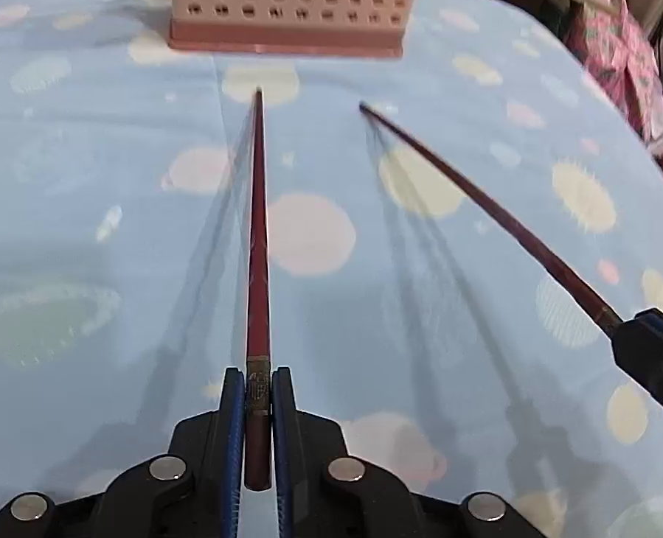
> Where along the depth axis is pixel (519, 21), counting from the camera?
Looks like 490 mm.
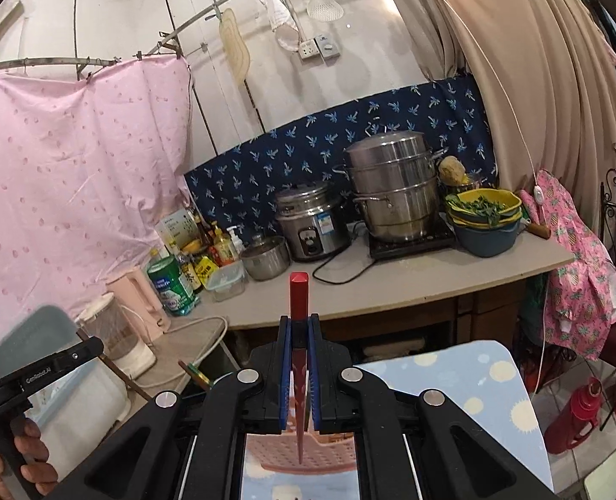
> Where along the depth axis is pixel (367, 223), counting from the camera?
Looks like 874 mm.
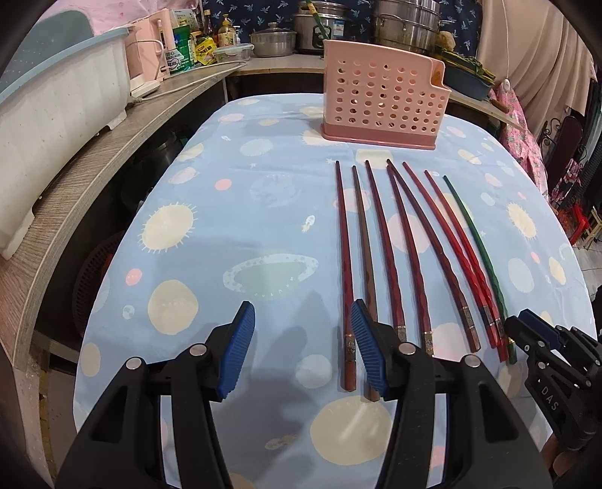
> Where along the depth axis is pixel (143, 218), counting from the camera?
Looks like 220 mm.
